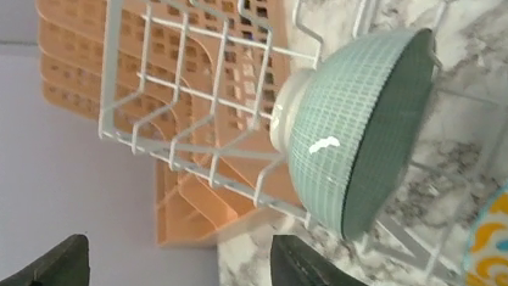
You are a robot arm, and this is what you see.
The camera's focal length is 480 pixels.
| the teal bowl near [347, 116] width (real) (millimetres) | 73 |
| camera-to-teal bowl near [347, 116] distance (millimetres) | 205 |
